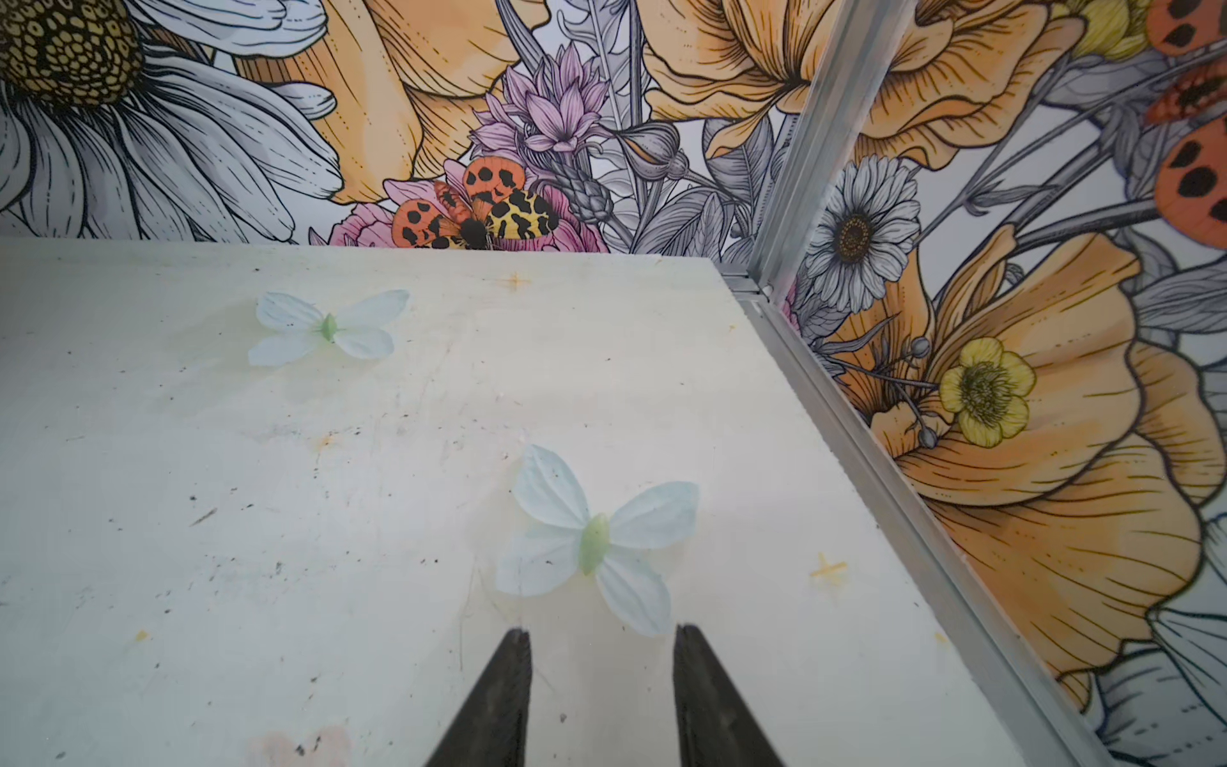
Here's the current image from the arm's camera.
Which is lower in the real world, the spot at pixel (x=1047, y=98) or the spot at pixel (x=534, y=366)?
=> It's the spot at pixel (x=534, y=366).
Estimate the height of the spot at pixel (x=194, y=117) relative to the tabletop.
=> It's 8.3 cm up.
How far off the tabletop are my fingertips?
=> The drop is 10.0 cm.
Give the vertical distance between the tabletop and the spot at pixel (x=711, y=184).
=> It's 6.0 cm up.
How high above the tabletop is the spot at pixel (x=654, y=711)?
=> It's 0.0 cm up.
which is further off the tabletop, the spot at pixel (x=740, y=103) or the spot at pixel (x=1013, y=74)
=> It's the spot at pixel (x=1013, y=74).
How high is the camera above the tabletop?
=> The camera is at 20.1 cm.
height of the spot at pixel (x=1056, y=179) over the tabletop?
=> Its height is 14.5 cm.
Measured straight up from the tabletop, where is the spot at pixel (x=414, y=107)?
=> Its height is 10.0 cm.
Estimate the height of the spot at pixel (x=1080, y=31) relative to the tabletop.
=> It's 20.0 cm up.
